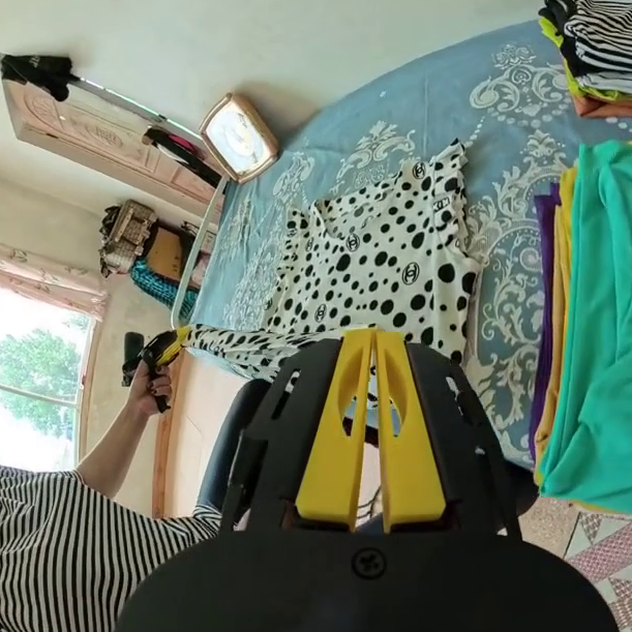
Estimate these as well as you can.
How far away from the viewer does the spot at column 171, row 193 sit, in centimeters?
251.6

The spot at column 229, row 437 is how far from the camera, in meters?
0.723

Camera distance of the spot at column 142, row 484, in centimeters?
340.0

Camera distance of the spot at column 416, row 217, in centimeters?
56.0

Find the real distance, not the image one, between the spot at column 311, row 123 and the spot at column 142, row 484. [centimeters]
463.1

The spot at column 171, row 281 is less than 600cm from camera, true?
Yes.

